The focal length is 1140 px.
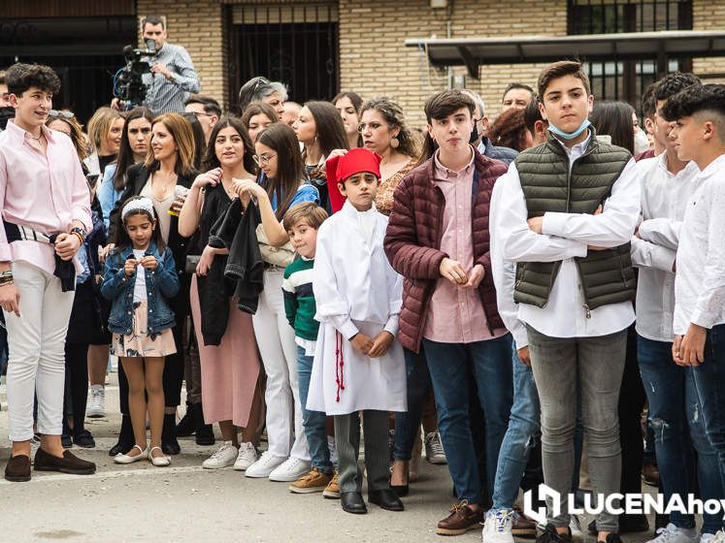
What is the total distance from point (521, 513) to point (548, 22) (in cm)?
1202

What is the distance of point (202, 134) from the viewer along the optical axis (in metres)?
8.33

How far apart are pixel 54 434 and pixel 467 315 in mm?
2843

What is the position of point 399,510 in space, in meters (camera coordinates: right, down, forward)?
(0.19, 1.26, 6.02)

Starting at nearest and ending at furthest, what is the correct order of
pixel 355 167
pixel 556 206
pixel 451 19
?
pixel 556 206 → pixel 355 167 → pixel 451 19

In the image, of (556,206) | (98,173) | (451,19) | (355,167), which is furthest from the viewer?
(451,19)

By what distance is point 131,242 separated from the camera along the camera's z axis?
732 cm

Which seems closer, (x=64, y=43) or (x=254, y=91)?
(x=254, y=91)

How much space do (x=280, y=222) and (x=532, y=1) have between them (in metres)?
10.8

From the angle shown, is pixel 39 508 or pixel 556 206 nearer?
pixel 556 206

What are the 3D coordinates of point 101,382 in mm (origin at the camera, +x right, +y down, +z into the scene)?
(-2044, 870, 8910)

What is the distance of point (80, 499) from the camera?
6.32 meters

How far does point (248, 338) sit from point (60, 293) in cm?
119

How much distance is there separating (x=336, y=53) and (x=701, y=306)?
13124 millimetres

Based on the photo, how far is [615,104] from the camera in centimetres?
630

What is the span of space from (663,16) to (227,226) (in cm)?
1158

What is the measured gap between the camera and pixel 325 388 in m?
6.07

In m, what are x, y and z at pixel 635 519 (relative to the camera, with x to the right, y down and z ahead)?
(1.33, 1.21, 5.56)

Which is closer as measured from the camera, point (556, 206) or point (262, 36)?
point (556, 206)

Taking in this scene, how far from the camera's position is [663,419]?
514 cm

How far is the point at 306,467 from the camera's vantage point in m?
6.77

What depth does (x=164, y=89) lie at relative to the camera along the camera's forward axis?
1271 centimetres

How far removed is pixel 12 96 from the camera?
6.81 meters
